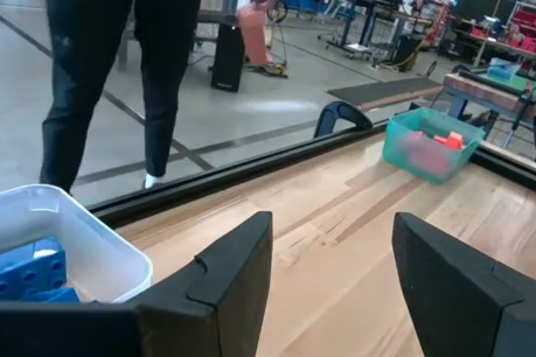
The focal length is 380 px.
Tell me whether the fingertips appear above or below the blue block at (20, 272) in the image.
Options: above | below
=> above
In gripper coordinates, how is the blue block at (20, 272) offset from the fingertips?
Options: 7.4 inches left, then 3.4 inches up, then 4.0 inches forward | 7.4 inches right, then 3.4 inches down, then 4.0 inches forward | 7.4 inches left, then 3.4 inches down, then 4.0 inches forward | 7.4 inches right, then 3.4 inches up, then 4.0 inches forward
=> 7.4 inches left, then 3.4 inches down, then 4.0 inches forward
